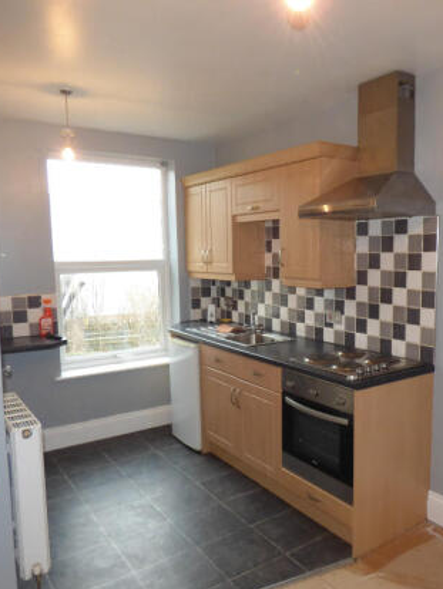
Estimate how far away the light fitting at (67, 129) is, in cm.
280.3
